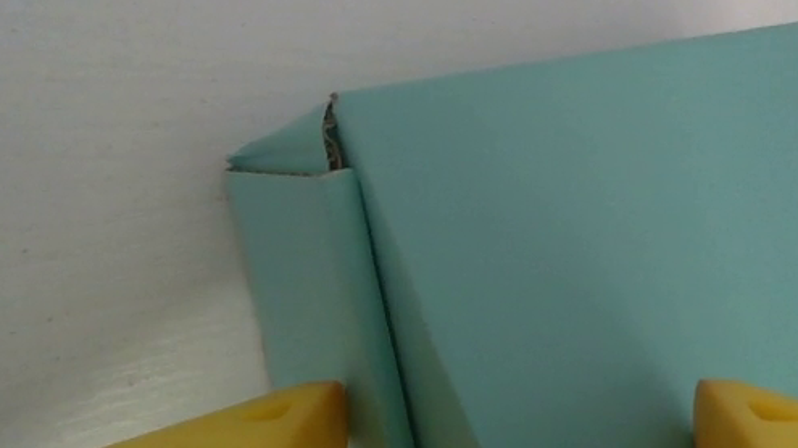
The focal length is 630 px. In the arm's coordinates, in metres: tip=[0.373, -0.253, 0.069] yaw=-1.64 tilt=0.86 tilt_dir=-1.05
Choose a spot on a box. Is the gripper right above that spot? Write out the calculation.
Box: pixel (629, 277)
Spot straight below the gripper: (507, 414)
Gap right in the picture ≈ 0.019 m
Gap up in the picture ≈ 0.019 m
Picture right, in the arm's axes = (cos(yaw), sin(yaw)) = (cos(-1.64), sin(-1.64)) = (-0.069, -0.998)
Picture up, in the arm's axes = (-sin(yaw), cos(yaw)) = (0.998, -0.069)
Move = gap right × picture right + gap up × picture up = 0.019 × (-0.069, -0.998) + 0.019 × (0.998, -0.069) = (0.018, -0.020) m
Goal = tip + move = (0.373, -0.253) + (0.018, -0.020) = (0.391, -0.273) m
Distance to move = √(0.018² + (-0.020)²) = 0.027 m
Lined up (within 0.02 m)? 0.027 ≥ 0.02, so no
